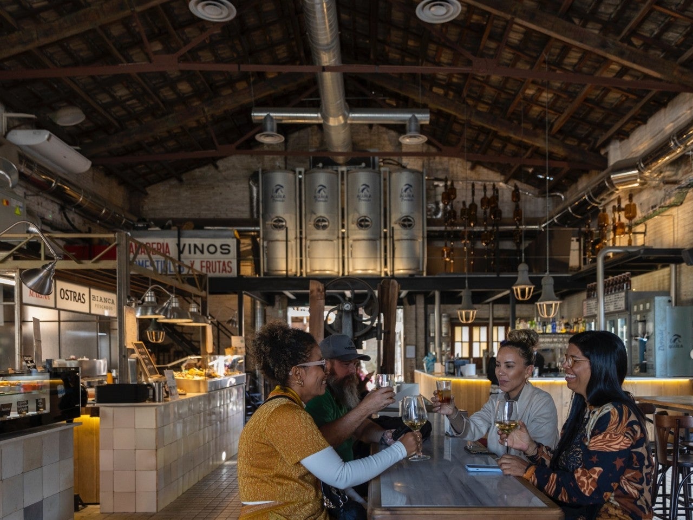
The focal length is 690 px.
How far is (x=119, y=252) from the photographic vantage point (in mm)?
7055

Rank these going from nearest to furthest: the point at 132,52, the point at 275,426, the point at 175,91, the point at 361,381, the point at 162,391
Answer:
the point at 275,426 → the point at 361,381 → the point at 162,391 → the point at 132,52 → the point at 175,91

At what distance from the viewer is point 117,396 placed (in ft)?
21.1

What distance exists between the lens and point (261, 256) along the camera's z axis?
16.0m

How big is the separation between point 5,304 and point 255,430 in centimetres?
885

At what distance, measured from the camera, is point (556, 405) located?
9797 mm

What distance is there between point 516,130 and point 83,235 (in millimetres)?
9027

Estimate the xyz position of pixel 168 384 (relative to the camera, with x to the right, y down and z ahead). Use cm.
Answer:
(-181, 126, 704)

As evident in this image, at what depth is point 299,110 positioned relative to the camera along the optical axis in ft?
42.3

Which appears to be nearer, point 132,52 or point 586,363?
point 586,363

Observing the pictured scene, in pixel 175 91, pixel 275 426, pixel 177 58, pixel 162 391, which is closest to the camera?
pixel 275 426

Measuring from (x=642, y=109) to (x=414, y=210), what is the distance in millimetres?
6344

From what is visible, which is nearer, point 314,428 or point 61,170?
point 314,428

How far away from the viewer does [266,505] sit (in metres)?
2.35

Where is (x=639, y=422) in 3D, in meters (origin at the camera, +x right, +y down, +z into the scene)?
(0.99, 0.55, 2.34)

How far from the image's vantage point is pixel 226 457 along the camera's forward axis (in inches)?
365

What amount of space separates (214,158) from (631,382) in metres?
12.1

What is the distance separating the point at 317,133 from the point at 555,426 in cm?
1612

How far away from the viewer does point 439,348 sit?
16344 mm

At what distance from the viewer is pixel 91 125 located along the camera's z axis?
12.7 meters

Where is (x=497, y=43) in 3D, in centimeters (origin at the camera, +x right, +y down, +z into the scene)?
(237, -340, 1084)

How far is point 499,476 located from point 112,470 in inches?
192

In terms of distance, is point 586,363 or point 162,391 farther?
point 162,391
